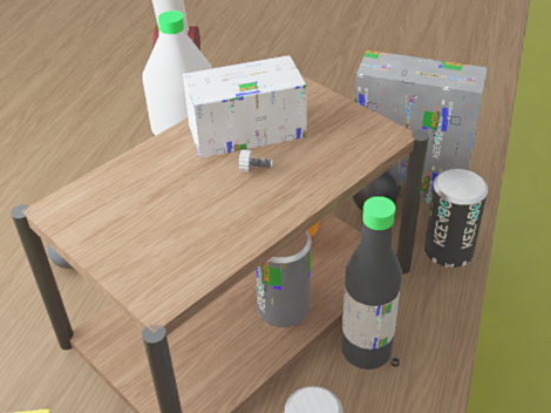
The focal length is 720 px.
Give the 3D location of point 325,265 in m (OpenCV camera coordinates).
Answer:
(0.065, 0.077, 0.946)

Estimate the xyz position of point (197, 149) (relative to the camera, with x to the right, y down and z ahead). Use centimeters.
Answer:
(-8.7, -6.3, 79.8)

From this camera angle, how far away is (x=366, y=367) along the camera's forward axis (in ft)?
2.775

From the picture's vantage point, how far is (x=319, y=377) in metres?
0.842

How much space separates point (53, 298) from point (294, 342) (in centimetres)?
28.3

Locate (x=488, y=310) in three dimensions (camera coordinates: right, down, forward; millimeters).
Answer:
(490, 239, 1669)

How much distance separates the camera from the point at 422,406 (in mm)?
811

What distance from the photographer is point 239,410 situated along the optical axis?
0.808m

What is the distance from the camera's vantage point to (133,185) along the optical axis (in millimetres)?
759

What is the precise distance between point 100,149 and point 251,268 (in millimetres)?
570

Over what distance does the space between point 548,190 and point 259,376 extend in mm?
1385

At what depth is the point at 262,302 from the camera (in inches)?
33.72

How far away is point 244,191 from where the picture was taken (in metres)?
0.747

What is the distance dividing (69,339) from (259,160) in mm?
330

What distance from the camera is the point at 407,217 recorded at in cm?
88.4

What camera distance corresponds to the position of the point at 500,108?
3.996 feet

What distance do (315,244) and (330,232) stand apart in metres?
0.030
